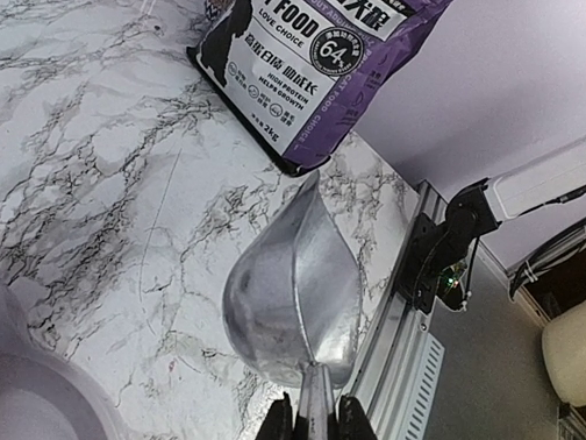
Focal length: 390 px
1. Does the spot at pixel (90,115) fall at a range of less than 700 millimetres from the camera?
yes
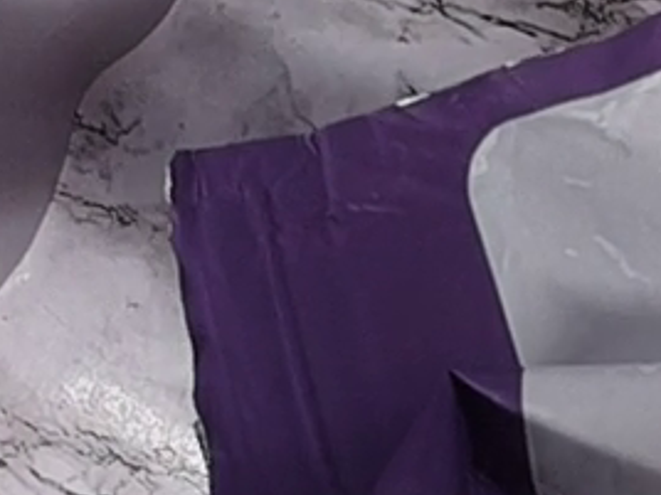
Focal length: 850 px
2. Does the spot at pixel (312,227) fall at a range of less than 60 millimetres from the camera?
no
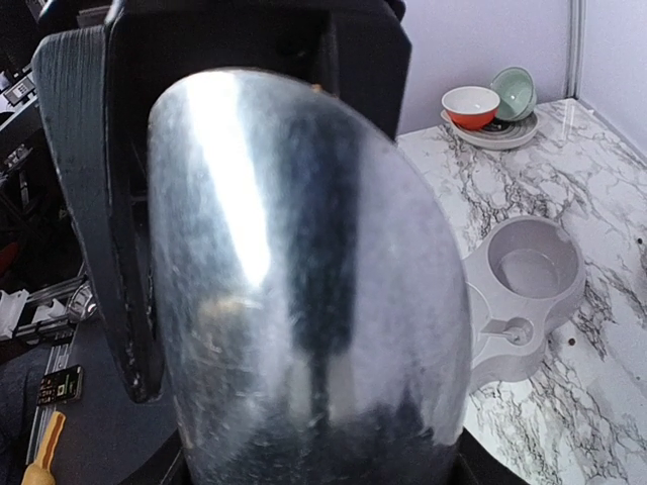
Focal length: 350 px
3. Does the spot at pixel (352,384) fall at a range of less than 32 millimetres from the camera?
no
